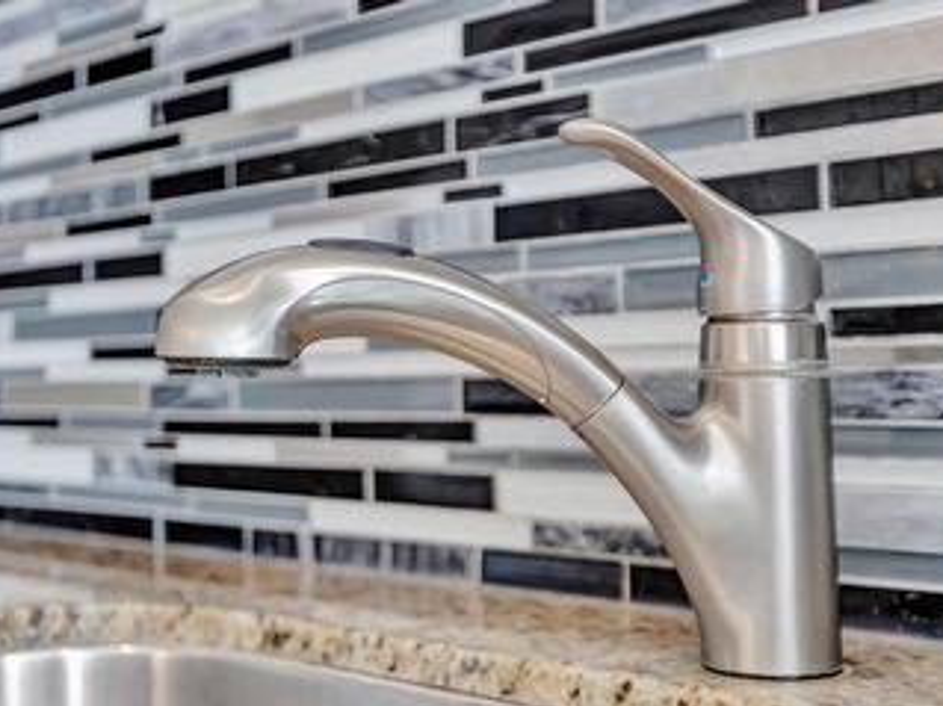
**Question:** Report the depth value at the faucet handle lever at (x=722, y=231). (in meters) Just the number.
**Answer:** 0.73

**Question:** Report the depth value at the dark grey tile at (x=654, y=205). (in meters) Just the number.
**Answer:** 0.91

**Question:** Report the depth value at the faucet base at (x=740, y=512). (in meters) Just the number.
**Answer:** 0.74

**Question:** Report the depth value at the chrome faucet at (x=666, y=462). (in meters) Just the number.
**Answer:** 0.74

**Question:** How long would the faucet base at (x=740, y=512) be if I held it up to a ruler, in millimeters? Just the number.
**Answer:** 130

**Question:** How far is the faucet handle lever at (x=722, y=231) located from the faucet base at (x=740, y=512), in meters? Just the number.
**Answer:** 0.10

